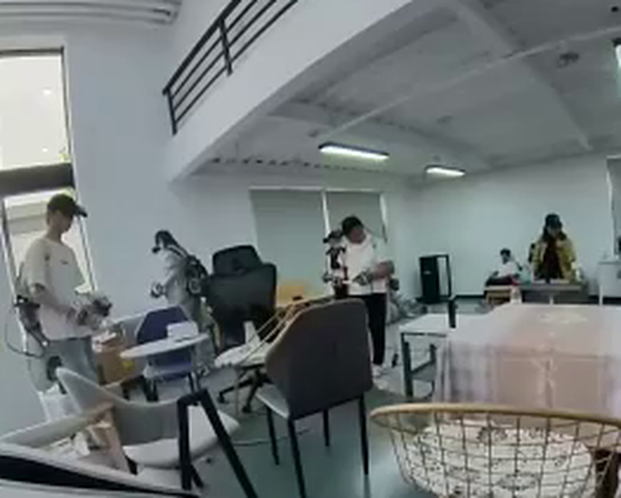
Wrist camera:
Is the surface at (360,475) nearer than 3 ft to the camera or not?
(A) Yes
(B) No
(B) No
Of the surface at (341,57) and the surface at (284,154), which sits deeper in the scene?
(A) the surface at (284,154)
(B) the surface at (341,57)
(A) the surface at (284,154)
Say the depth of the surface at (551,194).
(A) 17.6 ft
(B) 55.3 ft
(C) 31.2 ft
(A) 17.6 ft
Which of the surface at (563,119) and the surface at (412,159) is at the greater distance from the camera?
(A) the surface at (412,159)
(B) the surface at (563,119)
(A) the surface at (412,159)
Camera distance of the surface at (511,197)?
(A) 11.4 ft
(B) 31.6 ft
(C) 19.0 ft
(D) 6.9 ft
(C) 19.0 ft
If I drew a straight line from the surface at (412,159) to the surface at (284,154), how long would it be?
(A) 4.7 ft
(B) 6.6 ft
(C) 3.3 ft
(B) 6.6 ft
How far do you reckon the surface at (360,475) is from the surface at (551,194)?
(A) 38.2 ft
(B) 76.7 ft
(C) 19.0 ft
(C) 19.0 ft
